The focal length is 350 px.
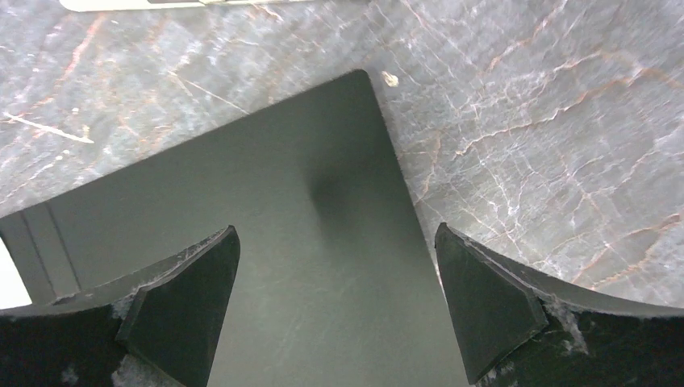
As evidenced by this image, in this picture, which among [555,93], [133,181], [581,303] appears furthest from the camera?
[133,181]

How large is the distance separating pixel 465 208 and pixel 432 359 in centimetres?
9.4

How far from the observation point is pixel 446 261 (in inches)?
5.31

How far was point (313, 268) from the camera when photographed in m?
0.215

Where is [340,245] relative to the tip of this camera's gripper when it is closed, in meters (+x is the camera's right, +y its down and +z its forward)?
(0.002, 0.014, 0.062)

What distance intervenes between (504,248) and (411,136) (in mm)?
83

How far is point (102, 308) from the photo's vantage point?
0.065 m

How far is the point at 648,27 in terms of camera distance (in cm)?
17.7

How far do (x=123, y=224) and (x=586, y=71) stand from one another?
29.3 centimetres

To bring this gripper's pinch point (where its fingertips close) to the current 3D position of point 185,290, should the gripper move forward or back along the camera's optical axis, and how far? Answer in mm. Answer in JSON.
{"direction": "back", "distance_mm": 52}

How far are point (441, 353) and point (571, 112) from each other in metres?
0.155

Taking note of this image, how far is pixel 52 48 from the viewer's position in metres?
0.230

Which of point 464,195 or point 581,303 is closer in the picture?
point 581,303

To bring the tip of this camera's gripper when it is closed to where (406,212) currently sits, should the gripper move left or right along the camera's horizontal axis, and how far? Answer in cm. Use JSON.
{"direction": "right", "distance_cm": 4.0}

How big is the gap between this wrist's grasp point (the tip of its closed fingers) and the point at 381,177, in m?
0.065

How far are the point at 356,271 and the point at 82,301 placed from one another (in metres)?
0.155

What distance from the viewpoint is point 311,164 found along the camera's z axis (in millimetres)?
209

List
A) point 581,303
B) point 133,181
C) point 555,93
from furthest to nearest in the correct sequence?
point 133,181, point 555,93, point 581,303

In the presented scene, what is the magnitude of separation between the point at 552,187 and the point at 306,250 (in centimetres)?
14.5

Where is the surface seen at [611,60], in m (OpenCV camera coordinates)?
(0.142, -0.070, 0.181)

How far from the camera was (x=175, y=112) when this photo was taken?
0.220 meters

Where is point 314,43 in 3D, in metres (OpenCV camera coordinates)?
(-0.015, -0.089, 0.203)

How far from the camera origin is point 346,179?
207 mm

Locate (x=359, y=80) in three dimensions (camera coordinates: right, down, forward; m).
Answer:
(0.011, -0.066, 0.200)

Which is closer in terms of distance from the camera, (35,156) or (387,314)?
(387,314)

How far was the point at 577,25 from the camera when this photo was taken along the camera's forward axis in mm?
182

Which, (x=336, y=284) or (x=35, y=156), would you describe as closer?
(x=336, y=284)
